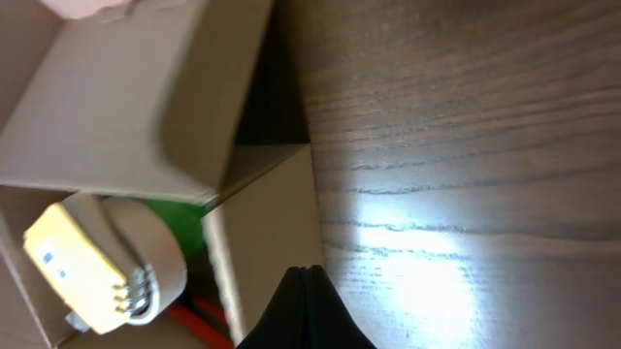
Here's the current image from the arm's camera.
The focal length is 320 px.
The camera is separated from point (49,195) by 23 cm.
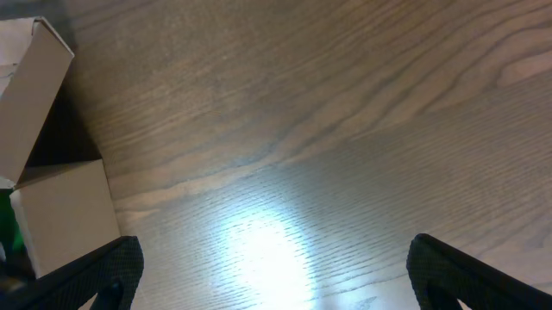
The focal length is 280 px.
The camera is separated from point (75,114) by 29 cm.
